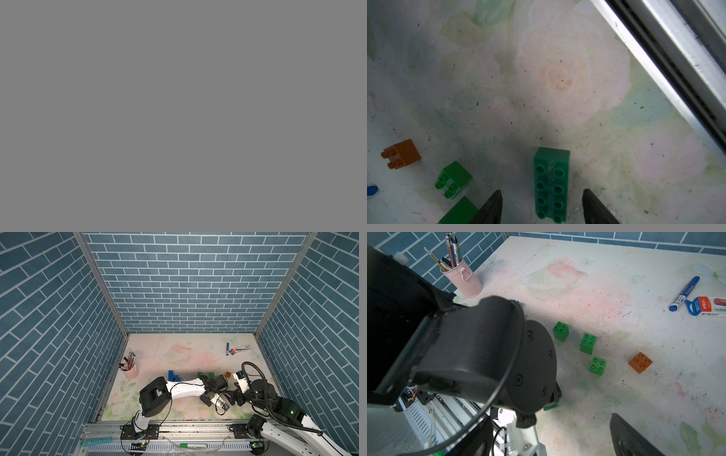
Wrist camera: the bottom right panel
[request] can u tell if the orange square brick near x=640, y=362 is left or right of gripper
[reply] Right.
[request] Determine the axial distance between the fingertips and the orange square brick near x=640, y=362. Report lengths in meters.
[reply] 0.177 meters.
